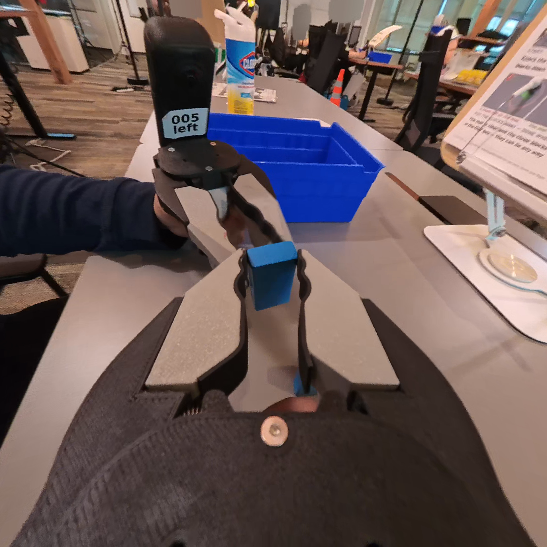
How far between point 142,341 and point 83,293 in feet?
0.806

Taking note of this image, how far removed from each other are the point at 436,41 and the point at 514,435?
163.8cm

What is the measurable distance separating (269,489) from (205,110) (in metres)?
0.249

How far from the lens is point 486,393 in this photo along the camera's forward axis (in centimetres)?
22.2

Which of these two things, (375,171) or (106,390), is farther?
(375,171)

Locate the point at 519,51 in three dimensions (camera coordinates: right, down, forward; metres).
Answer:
(0.294, -0.265, 0.274)

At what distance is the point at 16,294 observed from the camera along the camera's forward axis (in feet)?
3.531

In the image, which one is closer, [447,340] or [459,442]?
[459,442]

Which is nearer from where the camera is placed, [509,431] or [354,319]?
[354,319]

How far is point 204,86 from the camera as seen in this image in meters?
0.179

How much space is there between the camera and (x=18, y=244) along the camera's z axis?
26.9 centimetres

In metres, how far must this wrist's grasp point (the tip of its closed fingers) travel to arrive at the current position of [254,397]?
0.133

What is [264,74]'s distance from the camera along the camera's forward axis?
1.570 metres

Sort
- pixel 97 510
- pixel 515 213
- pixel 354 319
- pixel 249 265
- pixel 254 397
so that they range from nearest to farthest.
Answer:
pixel 97 510, pixel 354 319, pixel 249 265, pixel 254 397, pixel 515 213

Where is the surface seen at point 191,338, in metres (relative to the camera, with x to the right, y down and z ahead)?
(-0.027, 0.021, 0.076)

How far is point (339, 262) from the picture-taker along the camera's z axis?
1.088 ft

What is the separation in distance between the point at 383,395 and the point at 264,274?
0.308 feet

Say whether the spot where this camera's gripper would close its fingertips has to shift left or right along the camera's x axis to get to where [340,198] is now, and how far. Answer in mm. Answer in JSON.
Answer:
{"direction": "right", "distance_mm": 105}

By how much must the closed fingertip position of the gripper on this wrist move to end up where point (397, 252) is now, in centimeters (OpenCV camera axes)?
(19.5, -1.8, 20.8)

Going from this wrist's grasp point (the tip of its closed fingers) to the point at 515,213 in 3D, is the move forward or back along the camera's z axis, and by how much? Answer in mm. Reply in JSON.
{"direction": "forward", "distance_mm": 1972}

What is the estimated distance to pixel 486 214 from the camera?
47.7cm

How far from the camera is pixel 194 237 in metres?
0.175

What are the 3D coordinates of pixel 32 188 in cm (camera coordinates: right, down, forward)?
(-26.7, -9.5, 25.4)

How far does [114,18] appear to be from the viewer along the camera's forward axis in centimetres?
495.2

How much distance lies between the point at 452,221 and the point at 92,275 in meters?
0.594

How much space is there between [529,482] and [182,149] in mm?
398

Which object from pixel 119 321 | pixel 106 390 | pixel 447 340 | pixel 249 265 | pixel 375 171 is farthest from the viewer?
pixel 375 171
